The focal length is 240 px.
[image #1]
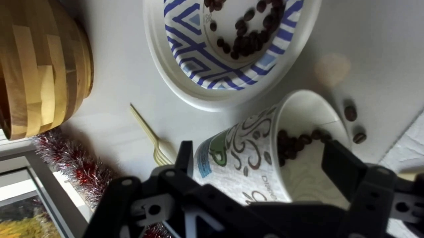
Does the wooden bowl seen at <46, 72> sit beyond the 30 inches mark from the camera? nope
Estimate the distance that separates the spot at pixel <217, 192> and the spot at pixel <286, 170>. 5.6 inches
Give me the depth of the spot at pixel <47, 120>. 17.2 inches
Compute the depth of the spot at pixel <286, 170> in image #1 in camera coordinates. 8.7 inches
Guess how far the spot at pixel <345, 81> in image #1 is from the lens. 7.1 inches
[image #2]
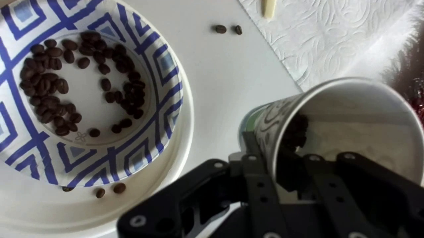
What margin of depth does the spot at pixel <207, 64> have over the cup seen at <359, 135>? 2.6 inches
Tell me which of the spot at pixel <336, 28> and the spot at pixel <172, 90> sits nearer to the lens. the spot at pixel <172, 90>
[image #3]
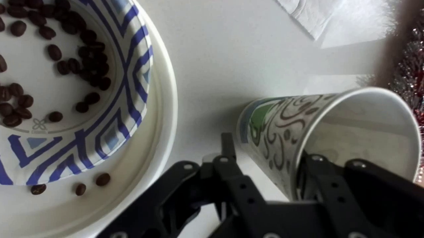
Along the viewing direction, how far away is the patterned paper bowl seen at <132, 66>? 6.5 inches
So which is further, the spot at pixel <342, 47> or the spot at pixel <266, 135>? the spot at pixel <342, 47>
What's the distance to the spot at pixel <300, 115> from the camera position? 5.6 inches
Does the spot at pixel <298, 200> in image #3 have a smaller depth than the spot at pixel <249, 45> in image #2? yep
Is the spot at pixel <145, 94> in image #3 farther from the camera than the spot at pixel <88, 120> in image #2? nope
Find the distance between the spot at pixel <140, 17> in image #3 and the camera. 6.1 inches
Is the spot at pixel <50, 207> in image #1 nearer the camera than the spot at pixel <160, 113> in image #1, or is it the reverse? the spot at pixel <160, 113> in image #1
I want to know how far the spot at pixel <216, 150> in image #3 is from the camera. 9.2 inches
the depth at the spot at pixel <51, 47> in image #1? 15.4 inches
